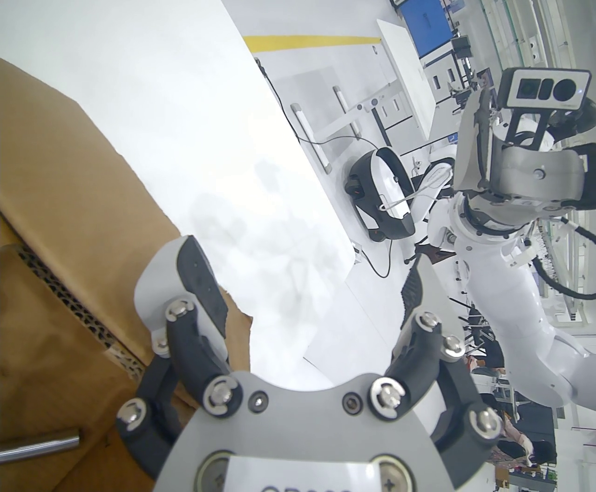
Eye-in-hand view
<question>what depth is the surface at <193, 390> at
I need it in feet. Number only.</question>
<answer>0.2</answer>
<question>checking depth order, the surface at <309, 484> or the surface at <328, 356> nearer the camera?</question>
<answer>surface at <309, 484></answer>
<question>Given the surface at <346, 337> and the surface at <432, 42>, return the one closer to the camera.</question>
<answer>surface at <346, 337></answer>
<question>Which is the closer of the two, the surface at <271, 104> or the surface at <392, 203>?</question>
<answer>surface at <271, 104></answer>
<question>Next, the distance between the surface at <271, 104> and the surface at <392, 203>. I need it in feet. Number only.</question>
<answer>4.5</answer>
